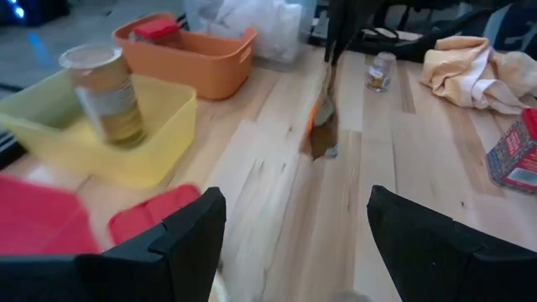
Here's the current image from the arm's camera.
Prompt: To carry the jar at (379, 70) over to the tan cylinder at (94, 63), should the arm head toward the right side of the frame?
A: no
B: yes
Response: A: no

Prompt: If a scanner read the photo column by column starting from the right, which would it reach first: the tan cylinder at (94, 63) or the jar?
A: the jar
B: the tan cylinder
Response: A: the jar

